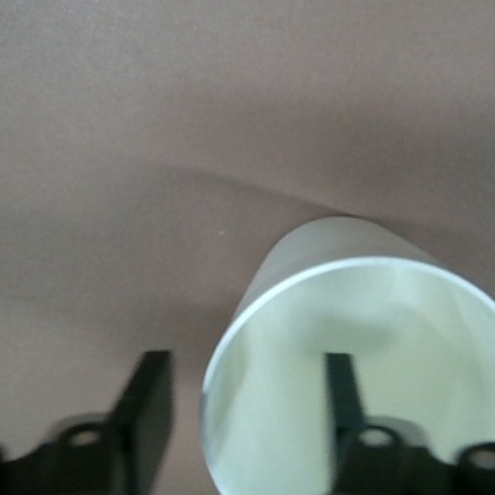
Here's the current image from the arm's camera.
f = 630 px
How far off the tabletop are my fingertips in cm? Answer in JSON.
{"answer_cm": 6}
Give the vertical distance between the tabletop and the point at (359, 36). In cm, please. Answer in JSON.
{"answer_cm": 0}
